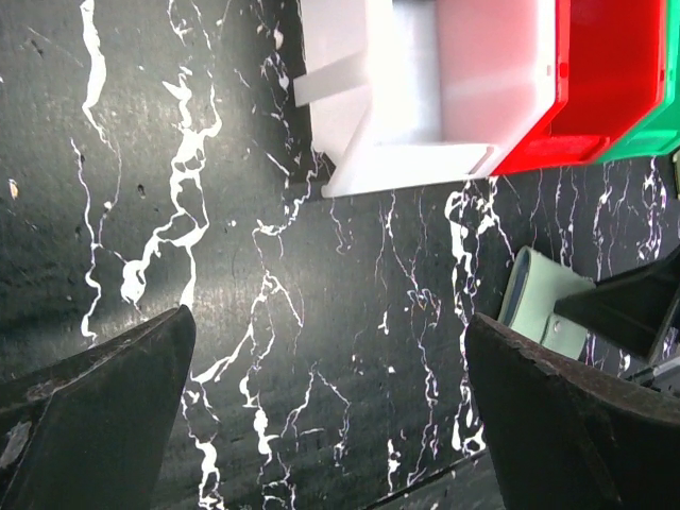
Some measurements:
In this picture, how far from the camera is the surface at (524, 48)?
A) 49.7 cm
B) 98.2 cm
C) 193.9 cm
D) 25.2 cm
D
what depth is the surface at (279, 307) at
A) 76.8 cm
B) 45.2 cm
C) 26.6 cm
C
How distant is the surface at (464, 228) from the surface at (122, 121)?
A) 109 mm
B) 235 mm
B
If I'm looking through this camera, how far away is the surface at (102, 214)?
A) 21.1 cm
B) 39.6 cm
A
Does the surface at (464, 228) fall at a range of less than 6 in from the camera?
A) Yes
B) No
B
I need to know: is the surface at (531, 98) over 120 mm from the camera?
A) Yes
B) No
A
